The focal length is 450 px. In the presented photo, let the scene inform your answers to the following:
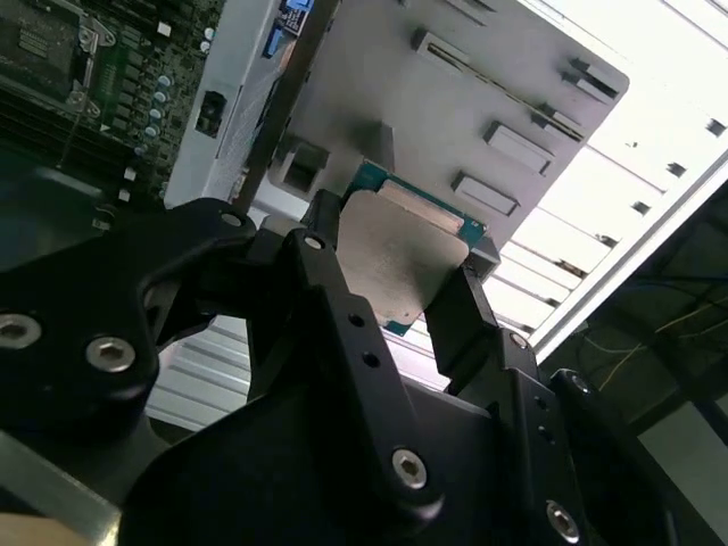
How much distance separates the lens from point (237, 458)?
0.060 m

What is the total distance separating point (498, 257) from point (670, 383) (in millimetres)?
1686

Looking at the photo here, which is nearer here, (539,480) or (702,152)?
(539,480)

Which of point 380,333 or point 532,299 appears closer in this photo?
point 380,333

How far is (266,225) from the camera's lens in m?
0.118

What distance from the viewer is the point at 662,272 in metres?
1.336

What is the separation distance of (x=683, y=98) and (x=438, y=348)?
34.6cm

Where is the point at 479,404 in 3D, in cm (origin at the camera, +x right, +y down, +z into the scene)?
(2.7, 3.1, 10.3)

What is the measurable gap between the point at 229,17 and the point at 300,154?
184mm

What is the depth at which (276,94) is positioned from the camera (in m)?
0.335

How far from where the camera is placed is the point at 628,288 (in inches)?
54.29

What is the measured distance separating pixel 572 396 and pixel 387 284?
0.065 m

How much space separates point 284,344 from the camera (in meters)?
0.092

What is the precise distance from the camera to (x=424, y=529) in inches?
2.39

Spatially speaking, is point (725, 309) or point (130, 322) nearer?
point (130, 322)

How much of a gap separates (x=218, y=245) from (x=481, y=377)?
0.070 meters

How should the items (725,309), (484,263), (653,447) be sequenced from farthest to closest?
(653,447), (725,309), (484,263)

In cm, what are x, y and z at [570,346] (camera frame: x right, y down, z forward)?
(72.1, 26.2, 155.1)

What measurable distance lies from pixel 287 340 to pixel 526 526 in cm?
5.3

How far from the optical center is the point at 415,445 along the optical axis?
65 mm

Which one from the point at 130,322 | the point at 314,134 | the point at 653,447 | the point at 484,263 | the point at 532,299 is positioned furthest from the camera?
the point at 653,447

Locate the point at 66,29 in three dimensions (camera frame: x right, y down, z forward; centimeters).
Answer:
(-20.6, -16.8, 31.0)

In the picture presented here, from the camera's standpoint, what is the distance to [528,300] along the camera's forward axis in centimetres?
45.4
